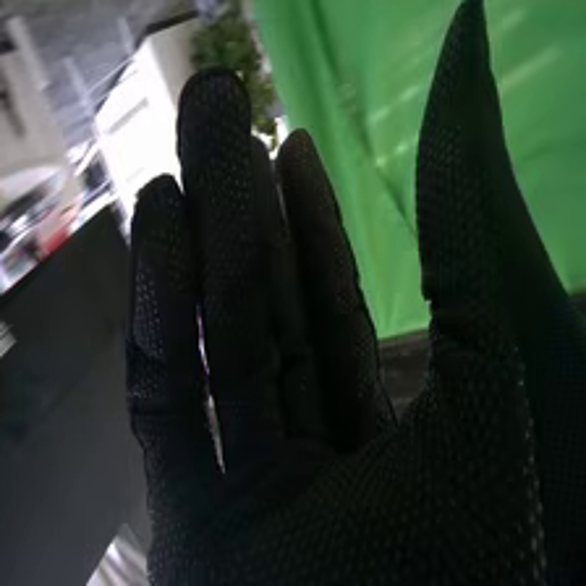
Q1. Depth-wise, pixel 61,477 or pixel 255,56: which comes first? Reply in plain English.
A1. Pixel 61,477 is nearer.

Q2. Check the photo: how much farther is pixel 53,32 than pixel 129,493? Reply in plain English.
A2. By about 42.8 inches.

Q3. Give me the depth of pixel 160,64. Reply in plain English.
A3. The depth is 101.5 inches.

